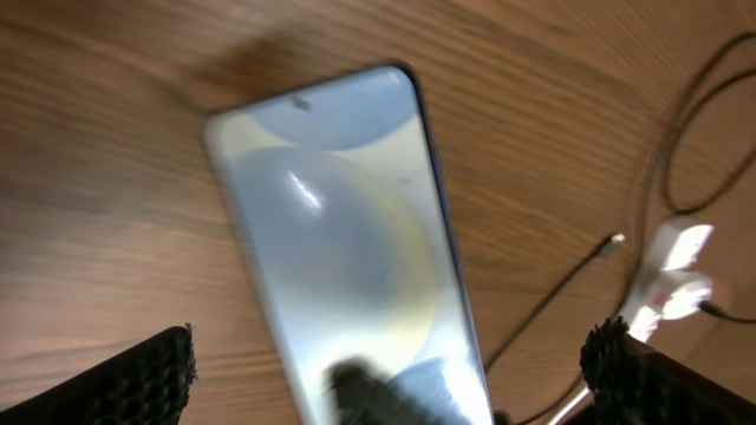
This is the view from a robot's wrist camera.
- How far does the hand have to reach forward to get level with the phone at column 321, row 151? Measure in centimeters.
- About 5.2 cm, forward only.
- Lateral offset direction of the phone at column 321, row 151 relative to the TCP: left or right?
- Hmm, left.
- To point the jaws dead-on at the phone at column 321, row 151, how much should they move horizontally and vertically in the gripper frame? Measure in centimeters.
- It's 1.8 cm left and 3.5 cm up.
